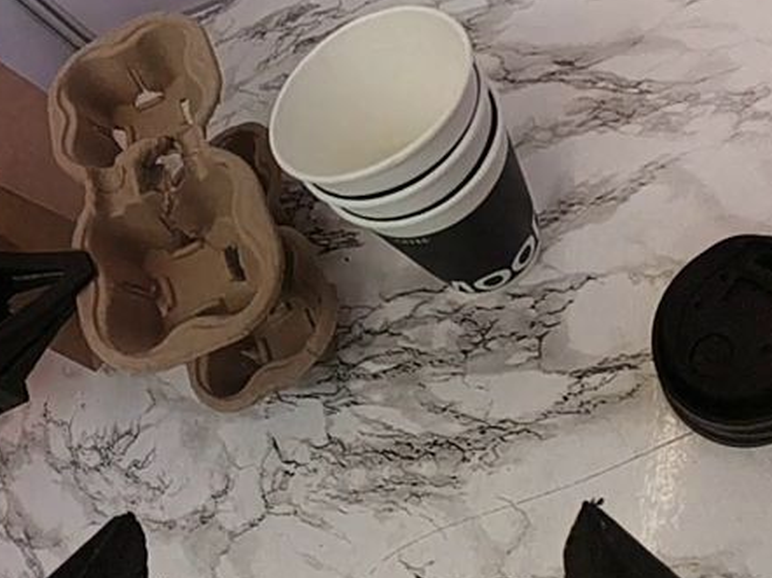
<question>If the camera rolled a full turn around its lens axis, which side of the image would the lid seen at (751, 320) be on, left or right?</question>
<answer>Right.</answer>
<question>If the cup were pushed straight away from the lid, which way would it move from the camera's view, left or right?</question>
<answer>Left.</answer>
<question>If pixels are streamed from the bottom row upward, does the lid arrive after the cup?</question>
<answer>No.</answer>
